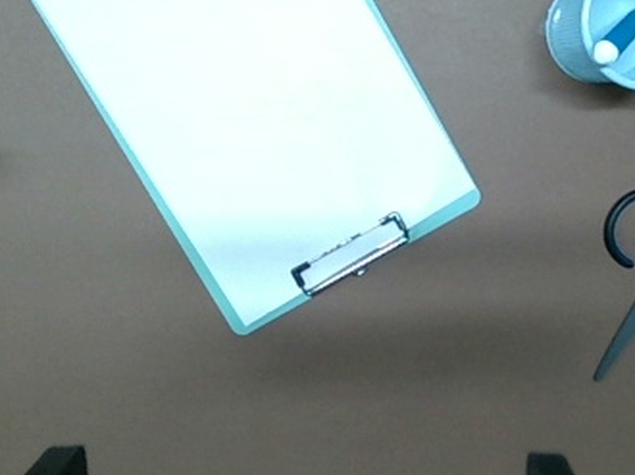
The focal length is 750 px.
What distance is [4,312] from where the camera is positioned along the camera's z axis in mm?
608

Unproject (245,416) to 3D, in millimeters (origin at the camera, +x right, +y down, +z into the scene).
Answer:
(-57, 143, 612)

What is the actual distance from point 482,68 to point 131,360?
358 mm

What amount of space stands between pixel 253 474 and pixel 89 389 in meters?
0.149

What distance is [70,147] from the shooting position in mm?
582

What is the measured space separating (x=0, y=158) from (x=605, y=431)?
0.525 meters

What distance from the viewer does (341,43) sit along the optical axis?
55.4 cm

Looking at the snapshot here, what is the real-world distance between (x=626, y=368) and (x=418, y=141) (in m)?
0.247

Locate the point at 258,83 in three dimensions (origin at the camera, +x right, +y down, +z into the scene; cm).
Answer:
(-4.4, -11.7, 56.3)

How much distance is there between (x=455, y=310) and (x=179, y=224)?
0.740ft

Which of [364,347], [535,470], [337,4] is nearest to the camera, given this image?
[535,470]

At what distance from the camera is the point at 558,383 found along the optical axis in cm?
59.2

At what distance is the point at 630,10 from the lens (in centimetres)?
49.4

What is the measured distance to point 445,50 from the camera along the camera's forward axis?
55.2cm

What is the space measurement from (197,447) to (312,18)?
0.353 m

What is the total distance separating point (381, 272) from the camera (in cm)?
58.5

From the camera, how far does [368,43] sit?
55.3 centimetres

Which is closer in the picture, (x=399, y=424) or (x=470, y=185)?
(x=470, y=185)

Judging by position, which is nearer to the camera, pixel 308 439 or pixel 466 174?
pixel 466 174

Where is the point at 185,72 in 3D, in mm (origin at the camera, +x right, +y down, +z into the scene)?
(-99, -126, 565)

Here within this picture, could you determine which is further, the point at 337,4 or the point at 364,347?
the point at 364,347

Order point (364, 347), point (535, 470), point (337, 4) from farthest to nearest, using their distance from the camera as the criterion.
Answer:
point (364, 347) > point (337, 4) > point (535, 470)

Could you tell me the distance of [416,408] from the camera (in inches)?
23.72
